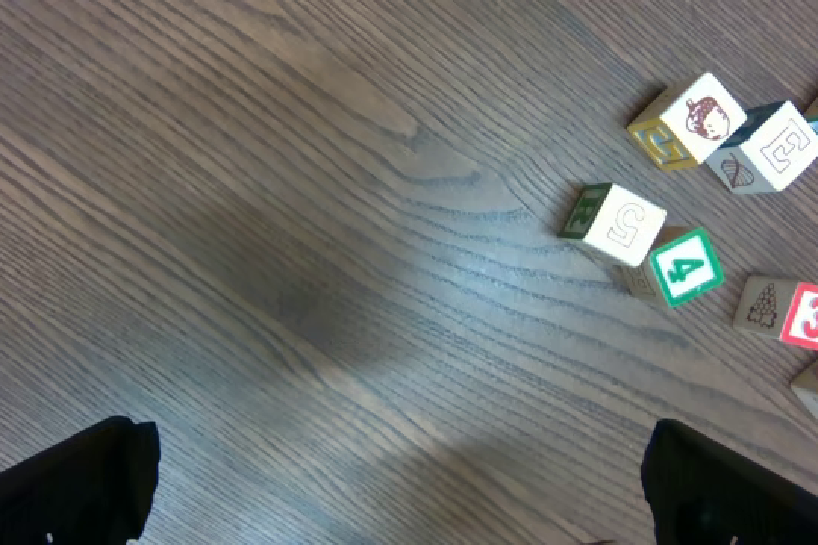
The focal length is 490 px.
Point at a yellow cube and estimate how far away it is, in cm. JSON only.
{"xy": [694, 114], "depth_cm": 22.2}
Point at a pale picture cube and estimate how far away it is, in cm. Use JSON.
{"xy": [776, 146], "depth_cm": 22.5}
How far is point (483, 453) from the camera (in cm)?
26.6
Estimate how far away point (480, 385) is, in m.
0.26
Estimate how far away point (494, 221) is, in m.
0.25
